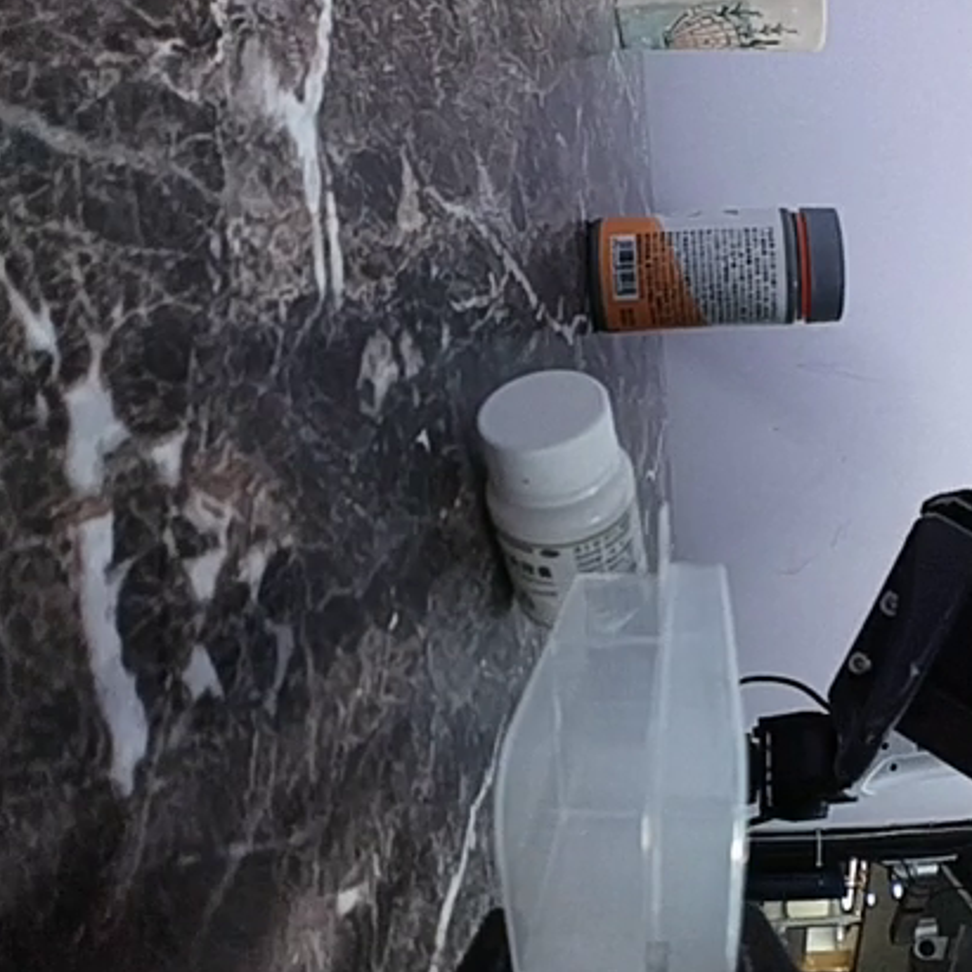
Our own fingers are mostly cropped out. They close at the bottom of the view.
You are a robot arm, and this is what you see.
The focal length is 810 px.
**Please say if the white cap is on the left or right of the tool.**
Left.

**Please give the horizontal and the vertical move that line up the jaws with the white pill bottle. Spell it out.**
Left: one centimetre; up: two centimetres.

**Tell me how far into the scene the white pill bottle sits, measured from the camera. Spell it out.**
Seventeen centimetres.

